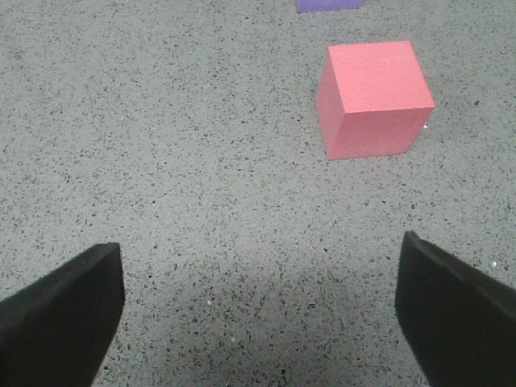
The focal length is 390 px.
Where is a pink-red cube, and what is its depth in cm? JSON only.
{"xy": [375, 104], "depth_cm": 25.4}
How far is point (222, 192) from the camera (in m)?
0.284
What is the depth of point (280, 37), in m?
0.360
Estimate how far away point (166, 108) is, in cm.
31.8
